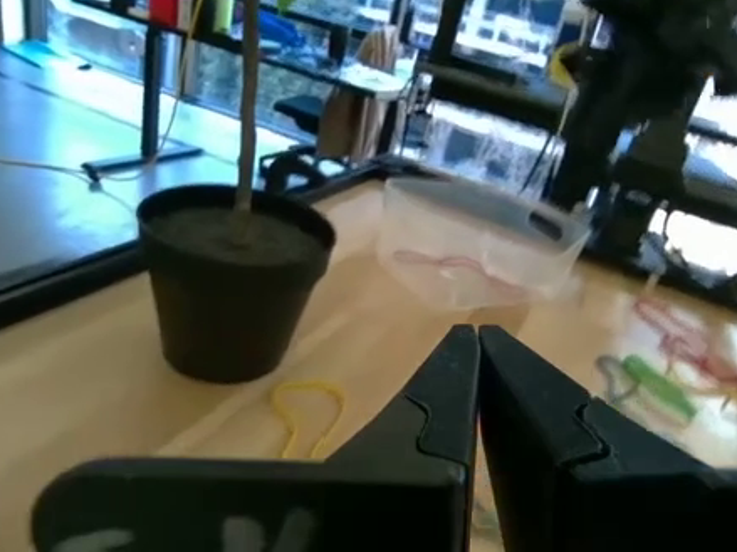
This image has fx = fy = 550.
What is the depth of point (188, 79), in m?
4.031
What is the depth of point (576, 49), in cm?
49.0
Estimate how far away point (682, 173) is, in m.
0.662
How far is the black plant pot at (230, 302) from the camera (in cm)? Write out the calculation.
Physical span ≈ 9.4 cm
Edge pixels: (151, 283), (314, 283)
Apparent span = 314 − 151 = 163 px
Depth = focal length × physical span ÷ apparent span = 550 × 9.4 ÷ 163 = 31.7 cm
